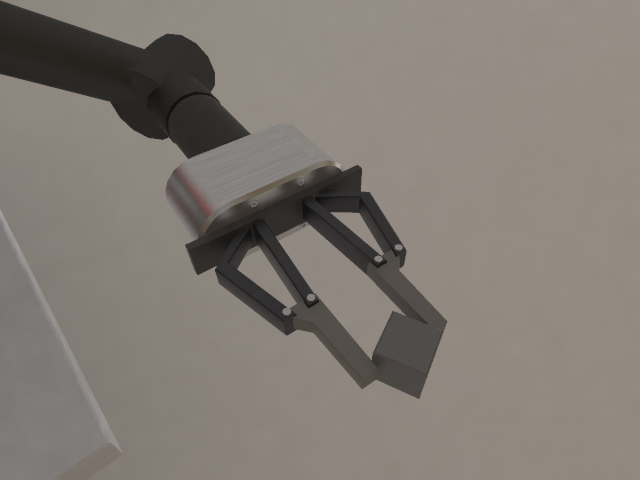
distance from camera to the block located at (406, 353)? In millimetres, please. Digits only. 209
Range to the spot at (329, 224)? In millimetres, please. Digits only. 274
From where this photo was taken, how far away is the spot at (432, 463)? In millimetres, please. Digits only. 960
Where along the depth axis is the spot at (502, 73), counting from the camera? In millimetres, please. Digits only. 2101
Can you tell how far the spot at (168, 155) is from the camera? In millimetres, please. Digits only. 1734
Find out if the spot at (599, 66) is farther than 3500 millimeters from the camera no
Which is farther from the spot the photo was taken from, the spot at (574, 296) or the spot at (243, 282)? spot at (574, 296)
